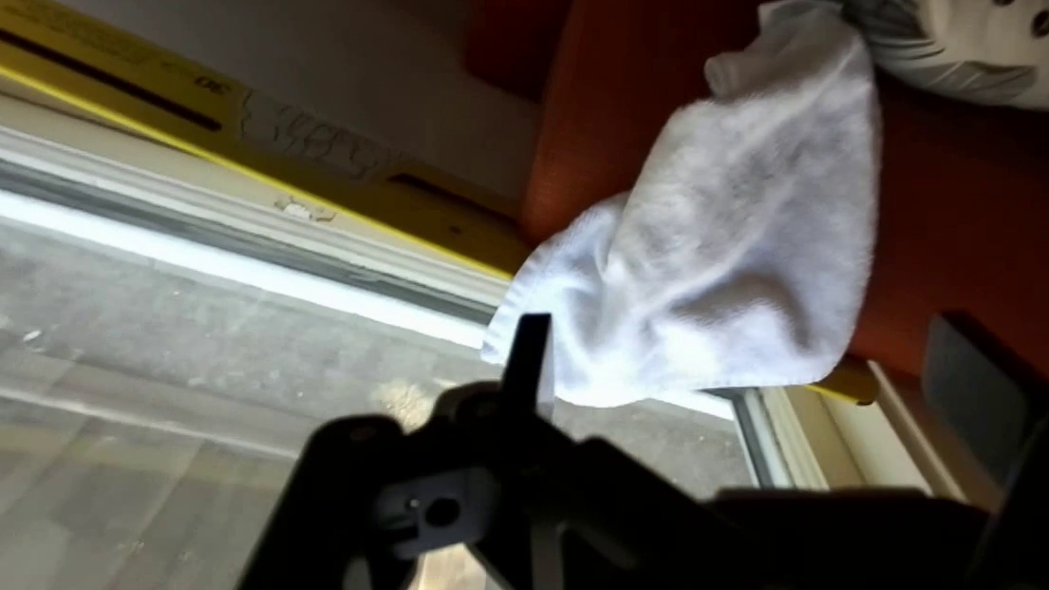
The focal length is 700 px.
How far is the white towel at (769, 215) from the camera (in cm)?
42.3
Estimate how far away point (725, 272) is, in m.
0.406
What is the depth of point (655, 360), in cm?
40.6
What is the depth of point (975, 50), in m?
0.444
